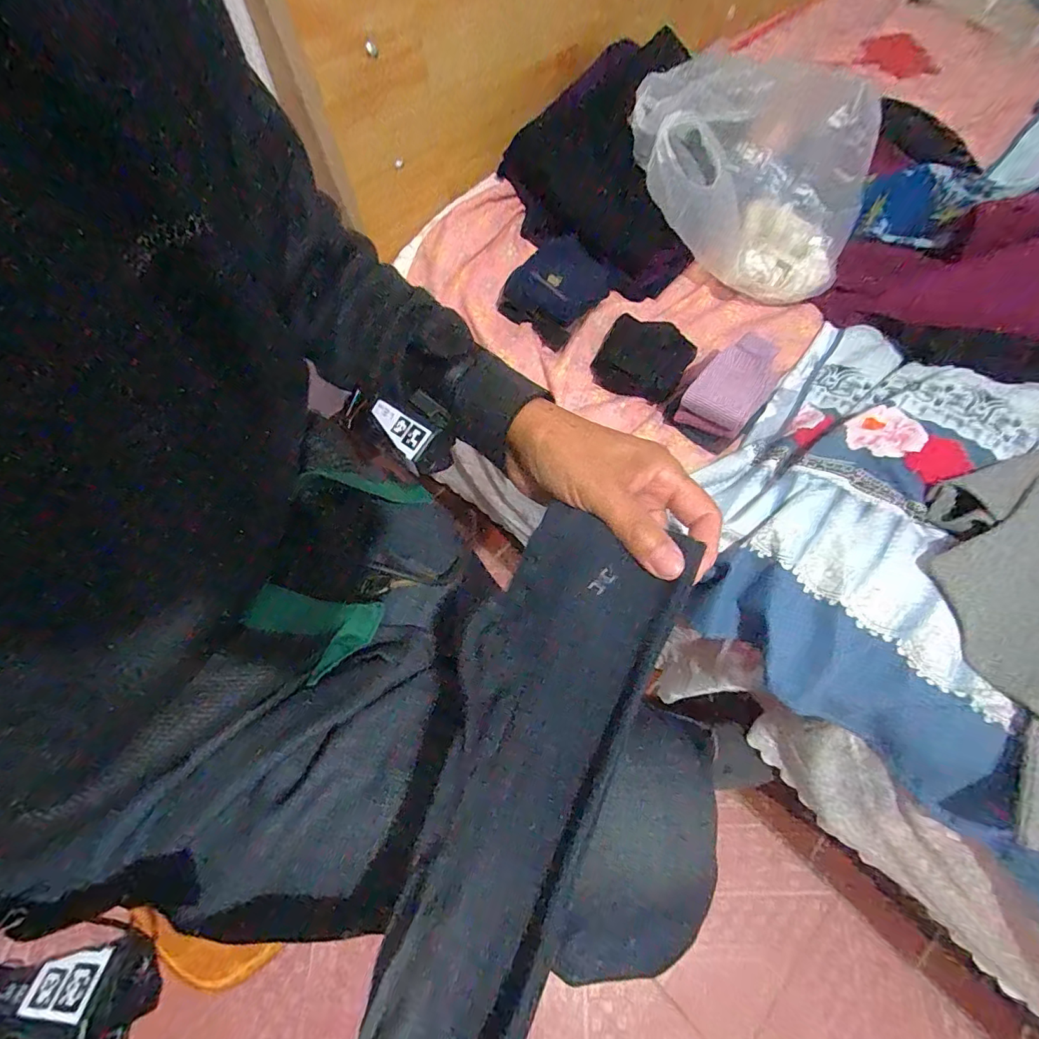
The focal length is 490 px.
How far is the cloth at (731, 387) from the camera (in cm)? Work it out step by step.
Edge pixels: (768, 340), (697, 429)
Real size ≈ 14.3 cm
Size in pixels = √((768 − 697)² + (429 − 340)²) = 114 px
Distance = focal length × real size ÷ size in pixels = 490 × 14.3 ÷ 114 = 61.5 cm
